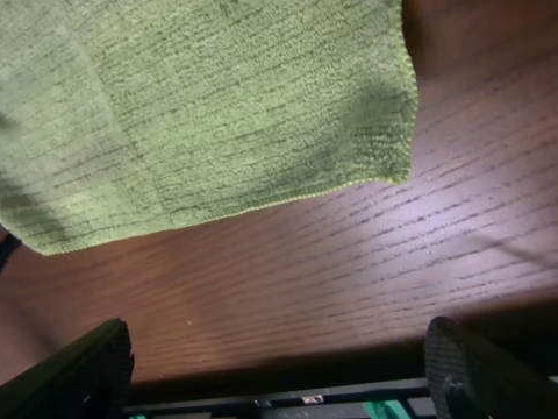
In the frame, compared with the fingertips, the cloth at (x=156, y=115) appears higher.
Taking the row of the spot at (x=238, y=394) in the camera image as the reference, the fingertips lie above it.
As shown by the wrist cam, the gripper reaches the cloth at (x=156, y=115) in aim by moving up.
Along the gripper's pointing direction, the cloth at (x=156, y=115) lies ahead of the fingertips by 5 inches.
